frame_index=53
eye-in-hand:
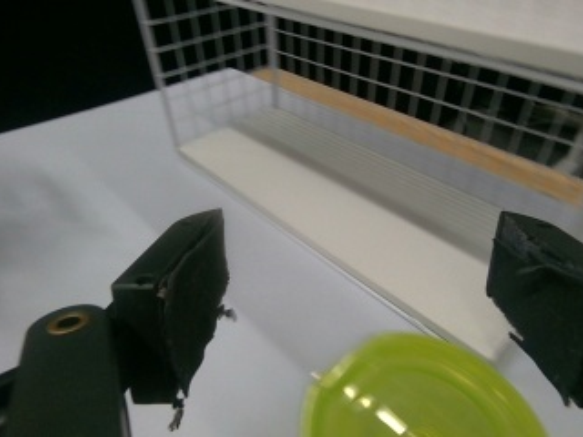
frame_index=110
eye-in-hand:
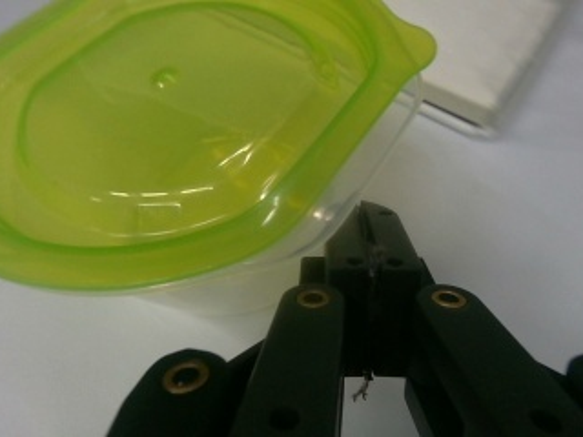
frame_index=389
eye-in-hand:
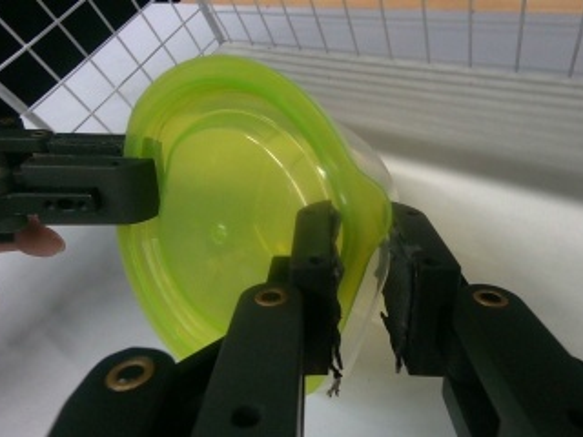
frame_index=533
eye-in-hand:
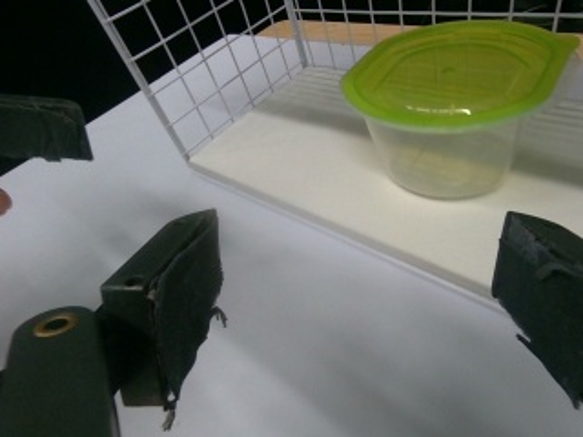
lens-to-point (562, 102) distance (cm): 24.2
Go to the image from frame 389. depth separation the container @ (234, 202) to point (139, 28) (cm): 34.1
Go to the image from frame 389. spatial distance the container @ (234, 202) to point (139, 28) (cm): 43.4
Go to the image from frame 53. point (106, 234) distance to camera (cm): 38.0
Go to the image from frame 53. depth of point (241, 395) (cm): 25.0
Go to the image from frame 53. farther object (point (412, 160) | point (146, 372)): point (412, 160)
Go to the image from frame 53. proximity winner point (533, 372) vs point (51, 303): point (533, 372)
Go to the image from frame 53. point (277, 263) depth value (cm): 34.0
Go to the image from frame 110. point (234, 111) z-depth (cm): 16.3
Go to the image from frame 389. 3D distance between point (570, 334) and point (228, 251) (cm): 12.1
